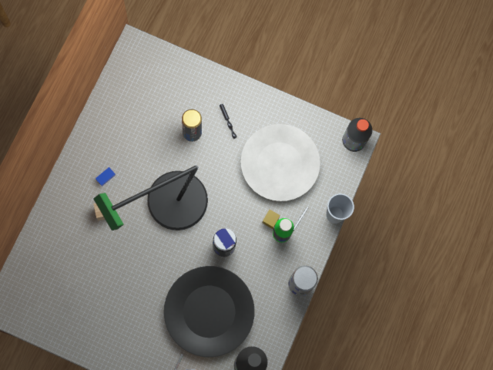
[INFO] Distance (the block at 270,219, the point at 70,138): 1.9 feet
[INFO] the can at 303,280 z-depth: 7.7 feet
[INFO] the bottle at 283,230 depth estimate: 7.8 feet
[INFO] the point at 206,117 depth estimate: 8.4 feet
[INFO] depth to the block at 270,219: 8.1 feet
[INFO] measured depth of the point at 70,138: 8.3 feet
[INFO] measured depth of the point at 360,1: 11.2 feet
